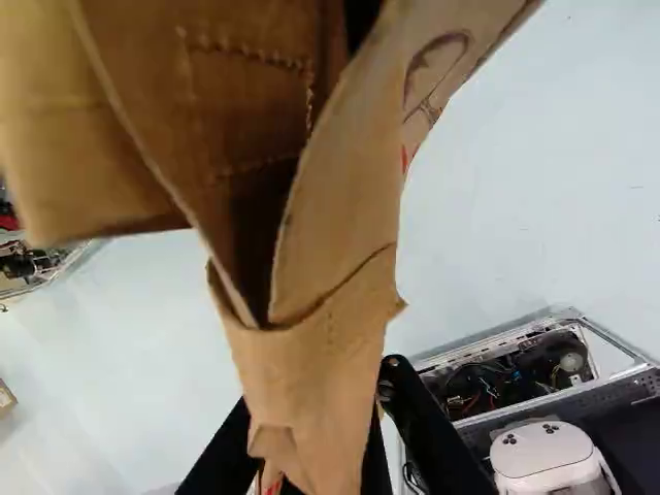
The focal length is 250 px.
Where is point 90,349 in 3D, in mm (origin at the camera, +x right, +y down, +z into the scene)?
(-1155, 425, 1116)

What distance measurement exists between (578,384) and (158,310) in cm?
141.4

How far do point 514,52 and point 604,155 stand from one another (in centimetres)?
36.9

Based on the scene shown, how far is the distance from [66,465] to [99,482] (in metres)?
0.251

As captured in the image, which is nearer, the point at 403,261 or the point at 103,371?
the point at 403,261

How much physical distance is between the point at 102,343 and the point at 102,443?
0.661m

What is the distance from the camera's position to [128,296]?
1007 mm

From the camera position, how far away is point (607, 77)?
1.993 ft

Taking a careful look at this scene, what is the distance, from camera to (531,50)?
0.625 m

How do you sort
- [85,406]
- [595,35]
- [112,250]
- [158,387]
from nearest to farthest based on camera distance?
[595,35]
[112,250]
[158,387]
[85,406]

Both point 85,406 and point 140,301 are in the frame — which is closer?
point 140,301

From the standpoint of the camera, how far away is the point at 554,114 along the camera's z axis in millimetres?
648

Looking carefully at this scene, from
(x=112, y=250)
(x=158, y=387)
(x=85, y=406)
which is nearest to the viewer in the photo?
(x=112, y=250)

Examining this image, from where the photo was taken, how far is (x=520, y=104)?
656 mm

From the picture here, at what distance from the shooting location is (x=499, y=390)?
0.670m

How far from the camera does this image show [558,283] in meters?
0.729

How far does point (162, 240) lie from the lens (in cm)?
91.8

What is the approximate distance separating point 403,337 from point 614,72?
933 mm

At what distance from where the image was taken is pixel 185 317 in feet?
3.222

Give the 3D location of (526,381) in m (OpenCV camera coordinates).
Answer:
(0.506, 0.336, 0.662)

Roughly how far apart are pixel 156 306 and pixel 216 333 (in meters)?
0.275

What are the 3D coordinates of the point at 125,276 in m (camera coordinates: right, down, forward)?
(-0.866, 0.079, 0.987)

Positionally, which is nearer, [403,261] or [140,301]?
[403,261]
